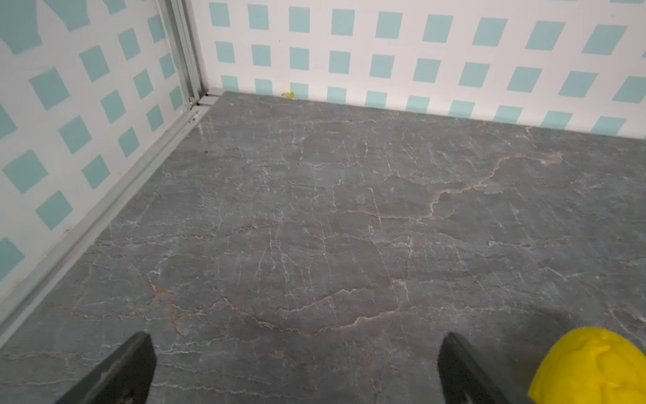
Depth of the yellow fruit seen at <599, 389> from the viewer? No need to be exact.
It's roughly 16 cm from the lens.
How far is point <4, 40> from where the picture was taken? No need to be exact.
About 21 cm.
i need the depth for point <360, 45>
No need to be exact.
40 cm.
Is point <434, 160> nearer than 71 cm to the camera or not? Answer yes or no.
Yes.
